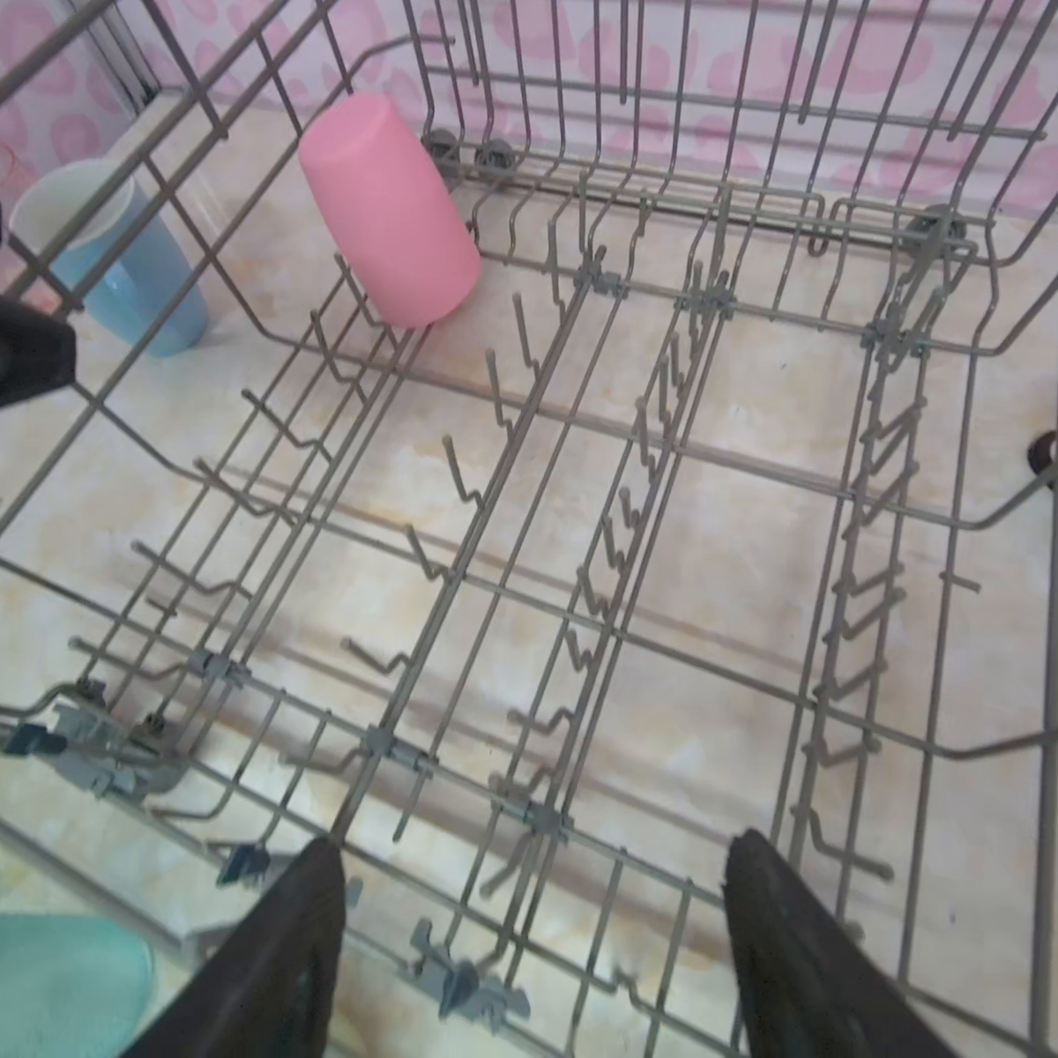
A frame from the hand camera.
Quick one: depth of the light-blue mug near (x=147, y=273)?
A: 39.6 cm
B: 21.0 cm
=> A: 39.6 cm
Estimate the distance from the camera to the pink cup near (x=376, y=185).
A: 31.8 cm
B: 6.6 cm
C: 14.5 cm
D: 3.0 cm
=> A: 31.8 cm
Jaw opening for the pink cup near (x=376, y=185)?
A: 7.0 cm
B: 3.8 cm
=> A: 7.0 cm
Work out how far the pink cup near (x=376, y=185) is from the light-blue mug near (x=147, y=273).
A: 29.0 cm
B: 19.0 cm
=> B: 19.0 cm
